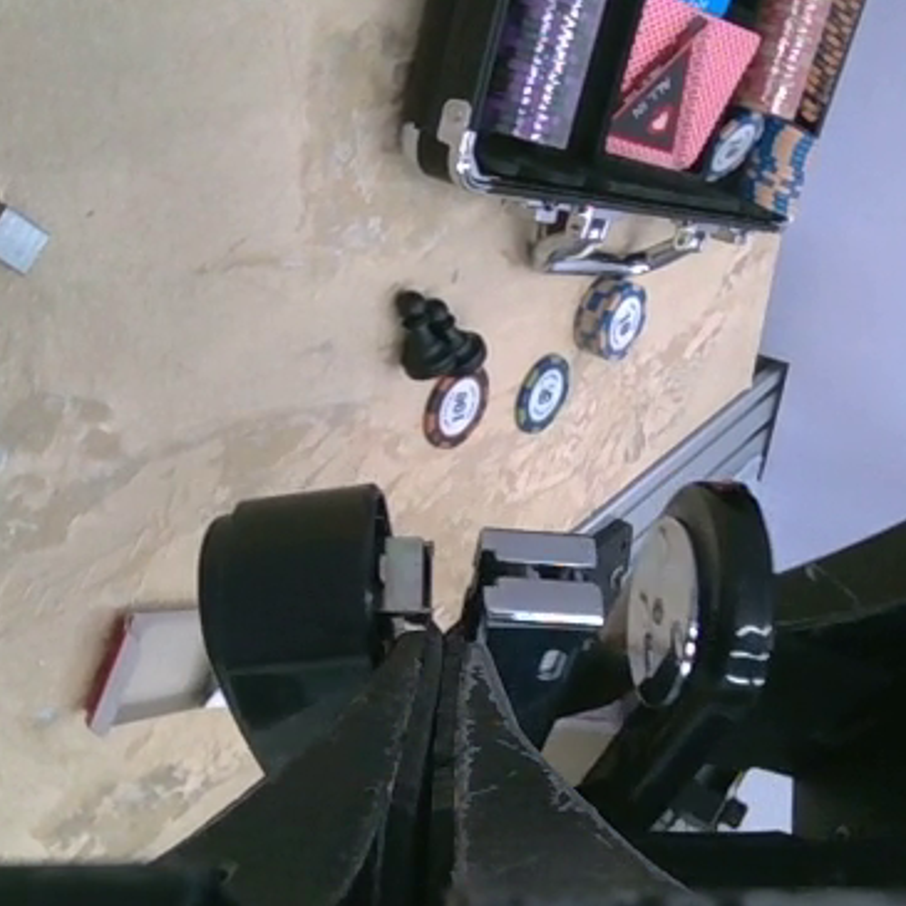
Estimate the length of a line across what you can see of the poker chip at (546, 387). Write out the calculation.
Real size ≈ 3.9 cm
Edges: (531, 433), (557, 355)
Apparent size = sqrt((557 - 531)^2 + (433 - 355)^2) = 82 px
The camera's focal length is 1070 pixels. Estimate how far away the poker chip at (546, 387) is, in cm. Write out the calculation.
Distance from the camera = focal length * real size / apparent size = 1070 * 3.9 / 82 = 50.9 cm
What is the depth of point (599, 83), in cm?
39.9
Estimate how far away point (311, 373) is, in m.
0.38
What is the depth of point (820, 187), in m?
0.68
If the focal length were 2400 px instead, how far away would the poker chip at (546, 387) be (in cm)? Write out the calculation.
Distance from the camera = focal length * real size / apparent size = 2400 * 3.9 / 82 = 114.1 cm
